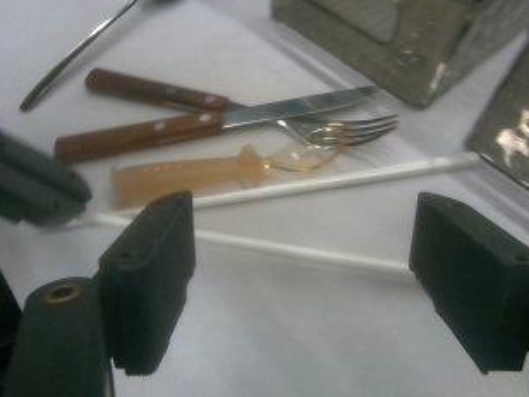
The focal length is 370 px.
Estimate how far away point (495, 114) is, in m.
0.200
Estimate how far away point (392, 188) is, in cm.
21.3
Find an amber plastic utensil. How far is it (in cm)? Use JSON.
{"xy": [146, 181], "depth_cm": 19.3}
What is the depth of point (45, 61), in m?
0.271
